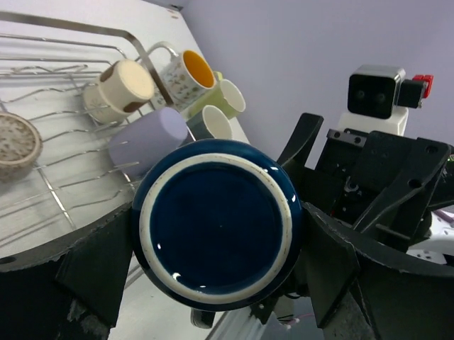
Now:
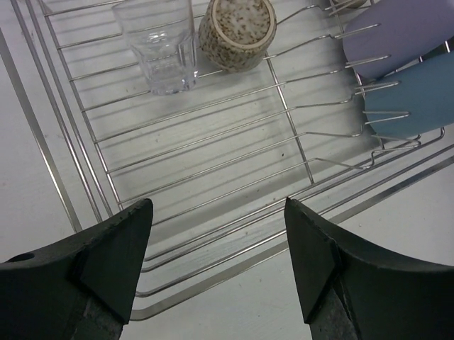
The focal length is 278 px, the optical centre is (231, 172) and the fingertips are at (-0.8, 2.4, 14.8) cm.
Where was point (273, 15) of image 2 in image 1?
[38, 135]
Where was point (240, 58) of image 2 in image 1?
[6, 172]
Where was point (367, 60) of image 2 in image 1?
[127, 164]
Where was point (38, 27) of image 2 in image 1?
out of view
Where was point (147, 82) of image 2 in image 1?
out of view
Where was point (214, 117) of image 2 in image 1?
out of view
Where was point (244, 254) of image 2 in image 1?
out of view
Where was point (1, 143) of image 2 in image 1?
out of view
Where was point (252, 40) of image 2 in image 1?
[17, 156]
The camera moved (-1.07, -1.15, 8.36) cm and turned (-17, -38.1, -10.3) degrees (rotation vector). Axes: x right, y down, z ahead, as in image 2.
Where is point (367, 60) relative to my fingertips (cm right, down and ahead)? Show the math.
In image 1: (127, 164)
Lens distortion: small, but the parallax is too slight for a reliable depth
Depth by eye ~ 30.2 cm
Right of the camera ~ 15.0 cm
Down from the camera ~ -12.3 cm
From the fingertips = (right, down, depth) - fingertips = (15.0, -12.3, 30.2) - (-0.8, 2.4, 14.8) = (15.8, -14.7, 15.4) cm
Between the fingers? no
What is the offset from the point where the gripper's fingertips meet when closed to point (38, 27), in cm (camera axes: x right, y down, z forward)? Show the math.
In image 1: out of view, so can't triangulate
Depth by eye ~ 26.4 cm
Right of the camera ~ -18.6 cm
Down from the camera ~ -13.9 cm
From the fingertips = (right, down, depth) - fingertips = (-18.6, -13.9, 26.4) - (-0.8, 2.4, 14.8) = (-17.8, -16.3, 11.6) cm
Between the fingers? no
